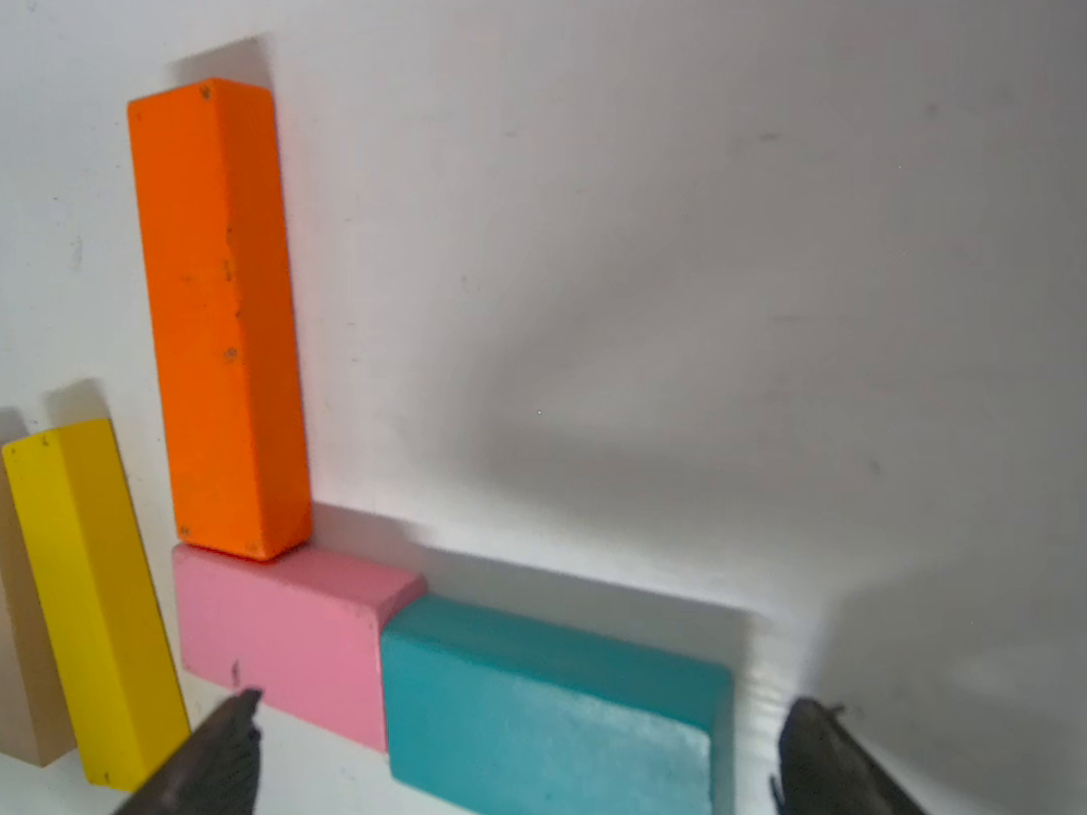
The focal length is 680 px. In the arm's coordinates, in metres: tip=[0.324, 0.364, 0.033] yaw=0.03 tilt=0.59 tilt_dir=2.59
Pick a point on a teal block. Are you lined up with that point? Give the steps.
Teal block: at (553, 733)
Spot straight below the gripper: (562, 704)
Offset right in the picture: about -0.002 m
Offset up in the picture: about -0.006 m
Picture right, in the arm's axes = (cos(yaw), sin(yaw)) = (cos(0.03), sin(0.03)) = (1.000, 0.030)
Picture up, in the arm's axes = (-sin(yaw), cos(yaw)) = (-0.030, 1.000)
Move = offset right * picture right + offset up * picture up = -0.002 * (1.000, 0.030) + (-0.006) * (-0.030, 1.000) = (-0.002, -0.006) m
New position = tip + move = (0.324, 0.364) + (-0.002, -0.006) = (0.322, 0.358) m
Length of the move = sqrt((-0.002)^2 + (-0.006)^2) = 0.006 m
Lined up (within 0.02 m)? 0.006 < 0.02, so yes
